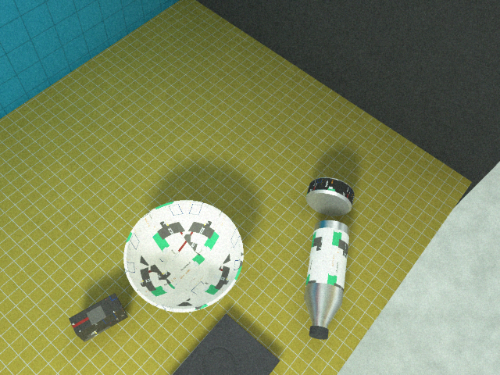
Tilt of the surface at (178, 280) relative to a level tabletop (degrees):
0
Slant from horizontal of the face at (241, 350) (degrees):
0
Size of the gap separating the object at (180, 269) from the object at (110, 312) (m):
0.035
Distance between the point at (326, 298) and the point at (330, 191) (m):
0.185
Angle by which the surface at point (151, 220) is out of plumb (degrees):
19
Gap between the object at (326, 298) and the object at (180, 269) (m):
0.121
